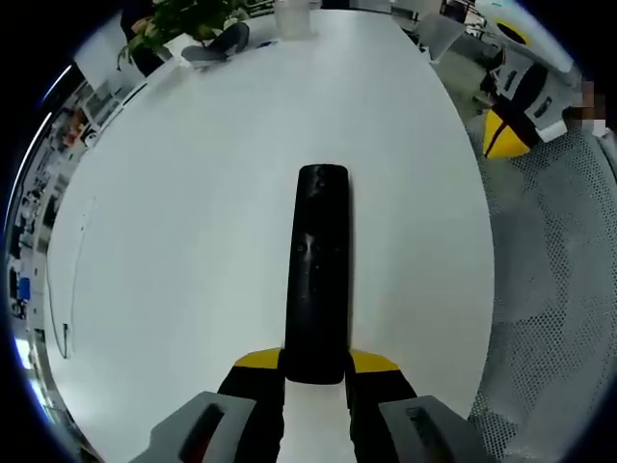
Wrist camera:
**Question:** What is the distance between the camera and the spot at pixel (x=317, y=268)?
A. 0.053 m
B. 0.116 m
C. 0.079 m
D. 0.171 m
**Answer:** B. 0.116 m

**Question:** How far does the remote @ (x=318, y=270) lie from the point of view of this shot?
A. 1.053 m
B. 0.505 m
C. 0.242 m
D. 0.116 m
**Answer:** D. 0.116 m

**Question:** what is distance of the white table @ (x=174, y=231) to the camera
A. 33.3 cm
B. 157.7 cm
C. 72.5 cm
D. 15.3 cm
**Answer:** D. 15.3 cm

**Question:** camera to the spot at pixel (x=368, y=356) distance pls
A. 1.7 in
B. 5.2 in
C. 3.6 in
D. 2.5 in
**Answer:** C. 3.6 in

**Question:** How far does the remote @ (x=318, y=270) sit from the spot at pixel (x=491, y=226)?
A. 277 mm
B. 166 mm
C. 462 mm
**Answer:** B. 166 mm

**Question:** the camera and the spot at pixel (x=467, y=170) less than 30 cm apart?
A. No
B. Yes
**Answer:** B. Yes

